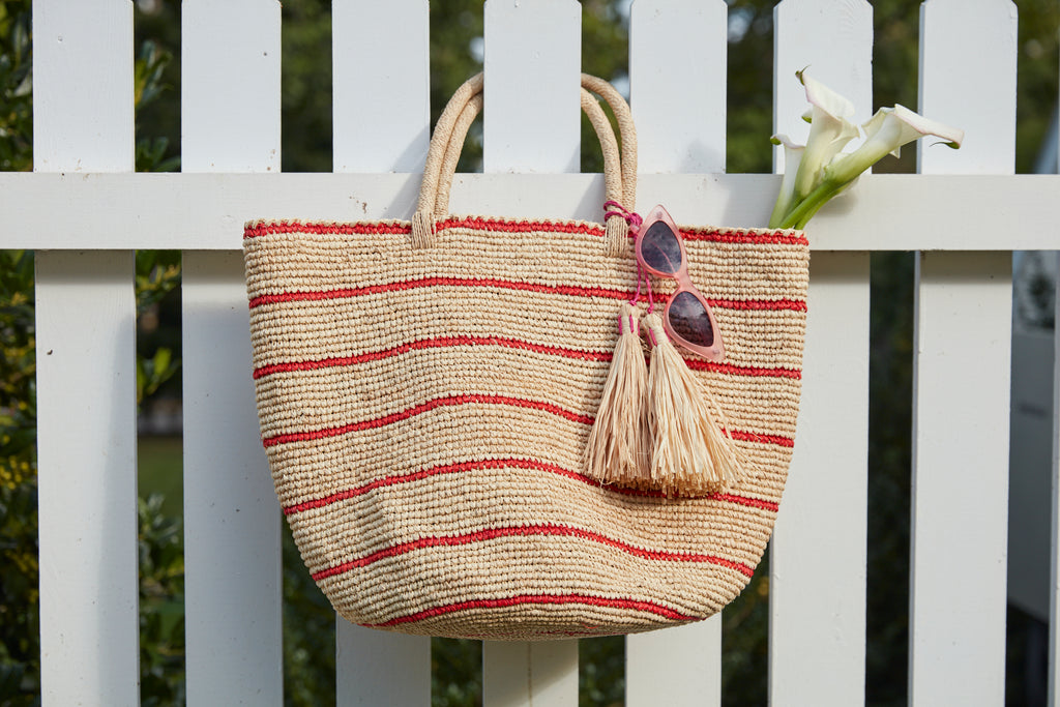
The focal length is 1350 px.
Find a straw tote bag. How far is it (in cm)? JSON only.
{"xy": [506, 410], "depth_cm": 115.1}
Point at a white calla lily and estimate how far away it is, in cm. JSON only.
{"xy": [829, 145], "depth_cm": 121.9}
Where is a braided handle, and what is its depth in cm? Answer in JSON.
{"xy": [466, 118], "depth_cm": 124.9}
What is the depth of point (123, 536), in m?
1.285
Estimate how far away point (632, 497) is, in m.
1.191
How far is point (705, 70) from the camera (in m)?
1.279
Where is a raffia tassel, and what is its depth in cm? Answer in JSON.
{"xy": [622, 413], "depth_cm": 115.0}
